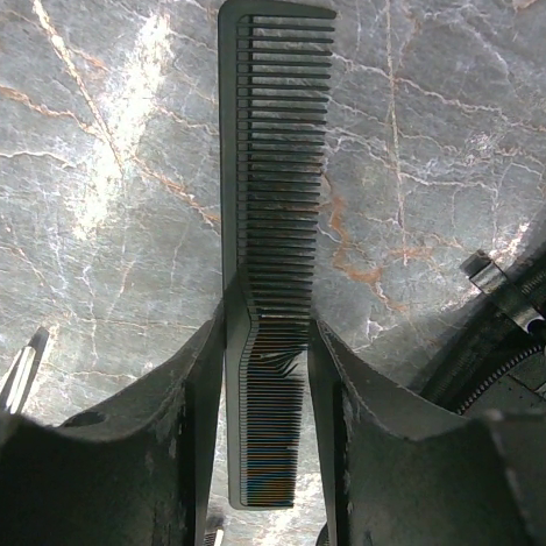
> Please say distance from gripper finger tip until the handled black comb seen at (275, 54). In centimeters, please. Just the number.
8.2
